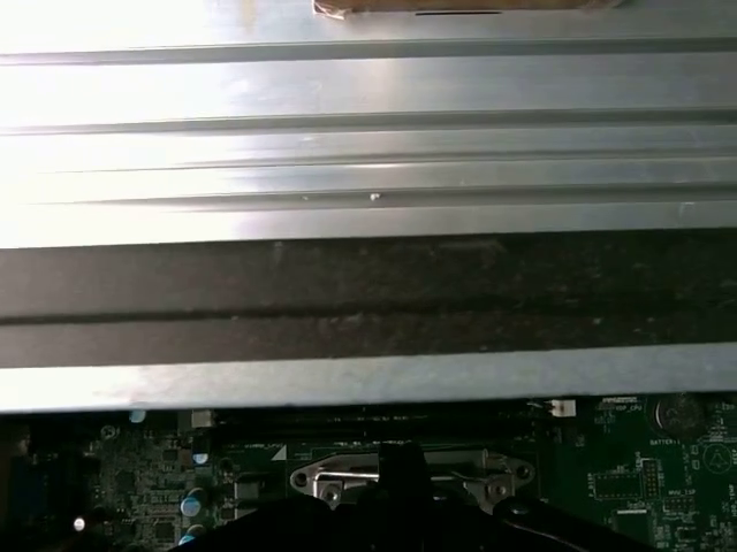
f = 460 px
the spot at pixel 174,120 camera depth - 23.1 centimetres
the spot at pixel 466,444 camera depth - 19.2 centimetres
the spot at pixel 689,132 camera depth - 23.2 centimetres
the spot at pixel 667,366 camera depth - 5.1 centimetres
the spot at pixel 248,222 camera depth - 23.1 centimetres
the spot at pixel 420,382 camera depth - 5.1 centimetres
